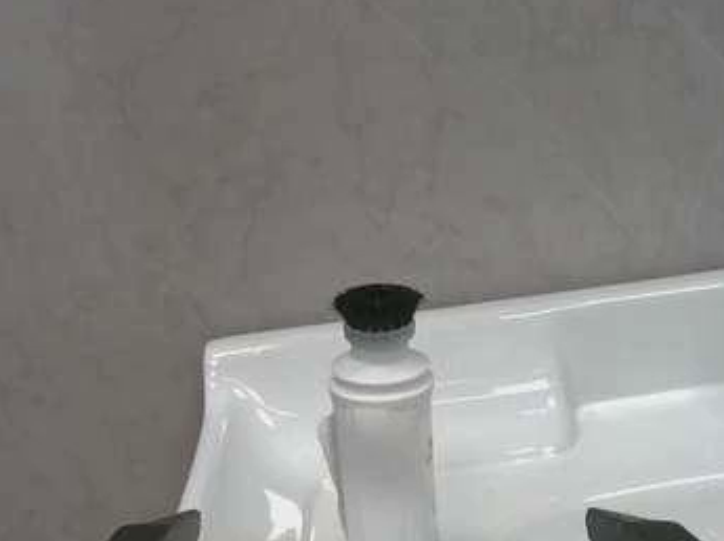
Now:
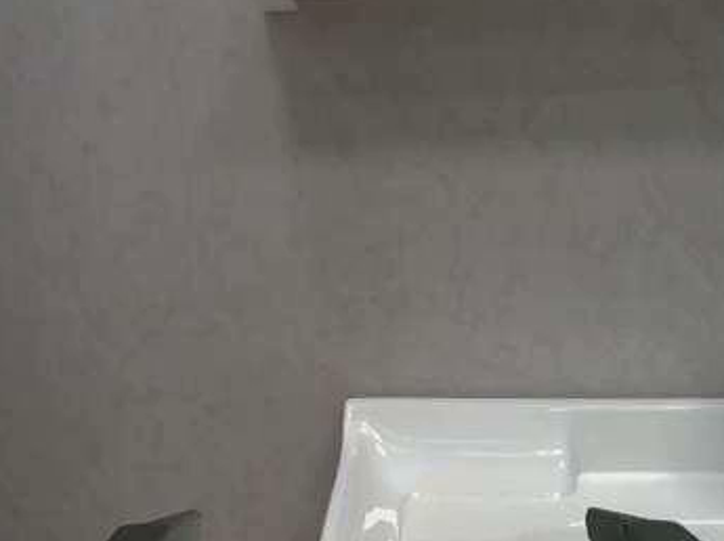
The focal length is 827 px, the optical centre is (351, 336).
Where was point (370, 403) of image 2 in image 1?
[243, 346]
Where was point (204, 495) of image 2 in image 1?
[23, 512]
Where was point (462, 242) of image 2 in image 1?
[352, 64]
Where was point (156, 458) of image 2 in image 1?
out of view
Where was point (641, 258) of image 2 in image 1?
[640, 57]
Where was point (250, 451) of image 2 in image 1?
[78, 439]
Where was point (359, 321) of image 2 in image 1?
[208, 217]
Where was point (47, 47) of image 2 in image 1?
out of view
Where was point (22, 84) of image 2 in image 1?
out of view
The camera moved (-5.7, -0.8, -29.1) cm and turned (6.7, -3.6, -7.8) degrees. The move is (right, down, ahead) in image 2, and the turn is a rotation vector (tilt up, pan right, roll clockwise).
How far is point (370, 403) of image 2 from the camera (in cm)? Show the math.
In image 1: (243, 346)
Lens distortion: small
Without the rotation = (243, 346) rotated by (-6.7, 3.6, 7.8) degrees = (288, 431)
Disparity in x = 288 - 370 = -82 px
Pixels from centre = 288 - 351 = -63 px
Depth = (focal length × move right - pixels from centre × move ahead) / disparity = (827 × (-5.7) - (-63) × (-29.1)) / (-82) = (-4713.9 - 1833.3) / (-82) = -6547.2 / (-82) = 79.8 cm
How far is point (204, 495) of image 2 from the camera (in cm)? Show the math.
In image 1: (23, 512)
Lens distortion: small
Without the rotation = (23, 512) rotated by (-6.7, 3.6, 7.8) degrees = (46, 567)
Disparity in x = 46 - 204 = -158 px
Pixels from centre = 46 - 351 = -305 px
Depth = (focal length × move right - pixels from centre × move ahead) / disparity = (827 × (-5.7) - (-305) × (-29.1)) / (-158) = (-4713.9 - 8875.5) / (-158) = -13589.4 / (-158) = 86.0 cm
